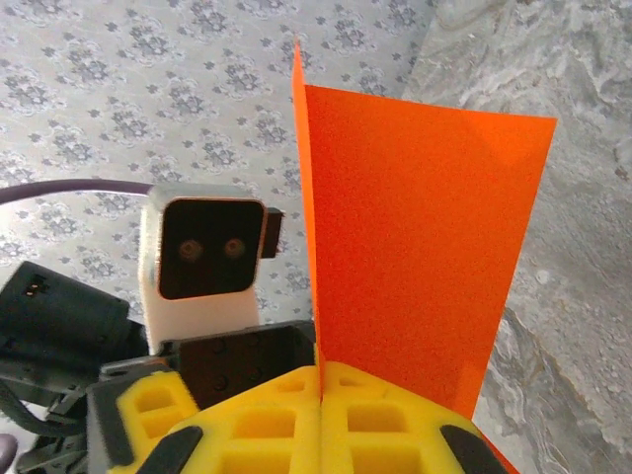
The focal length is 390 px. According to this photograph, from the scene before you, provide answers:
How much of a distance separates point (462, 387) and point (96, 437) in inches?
4.26

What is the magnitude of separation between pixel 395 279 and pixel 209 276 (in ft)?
0.259

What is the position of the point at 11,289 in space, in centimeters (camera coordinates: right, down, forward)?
(-14.5, 2.5, 18.0)

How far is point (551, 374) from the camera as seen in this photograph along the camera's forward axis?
0.251m

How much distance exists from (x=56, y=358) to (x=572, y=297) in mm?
302

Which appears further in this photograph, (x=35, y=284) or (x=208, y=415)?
(x=35, y=284)

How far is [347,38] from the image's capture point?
569 mm

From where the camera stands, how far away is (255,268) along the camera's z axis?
170 millimetres

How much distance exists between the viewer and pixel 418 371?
0.407 feet

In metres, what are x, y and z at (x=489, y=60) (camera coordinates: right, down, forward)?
(0.178, -0.183, 0.396)

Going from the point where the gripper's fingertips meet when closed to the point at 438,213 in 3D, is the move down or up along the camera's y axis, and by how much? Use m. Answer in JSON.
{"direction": "up", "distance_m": 0.043}

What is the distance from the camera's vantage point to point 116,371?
0.137 metres

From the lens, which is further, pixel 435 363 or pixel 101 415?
pixel 435 363

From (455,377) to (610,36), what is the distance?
29.3 cm

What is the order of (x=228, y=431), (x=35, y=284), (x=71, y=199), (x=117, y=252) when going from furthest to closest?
(x=117, y=252) → (x=71, y=199) → (x=35, y=284) → (x=228, y=431)

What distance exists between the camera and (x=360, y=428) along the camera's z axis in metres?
0.072

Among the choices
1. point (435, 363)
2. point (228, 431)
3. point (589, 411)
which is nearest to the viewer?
point (228, 431)

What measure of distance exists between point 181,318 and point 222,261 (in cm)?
3.0

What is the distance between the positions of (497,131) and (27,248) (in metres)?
0.657

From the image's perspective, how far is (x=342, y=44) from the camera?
1.871ft

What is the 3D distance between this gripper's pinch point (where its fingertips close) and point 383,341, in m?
0.036

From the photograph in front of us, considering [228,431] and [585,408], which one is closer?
[228,431]

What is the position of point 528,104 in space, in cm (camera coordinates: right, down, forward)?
(18.3, -11.5, 33.0)

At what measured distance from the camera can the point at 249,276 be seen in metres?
0.170

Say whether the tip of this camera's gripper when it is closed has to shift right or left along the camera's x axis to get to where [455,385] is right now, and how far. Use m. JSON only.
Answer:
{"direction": "right", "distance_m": 0.044}

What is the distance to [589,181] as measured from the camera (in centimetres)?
26.1

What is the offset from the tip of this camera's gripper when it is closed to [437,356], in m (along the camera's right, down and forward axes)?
(0.038, 0.003, 0.031)
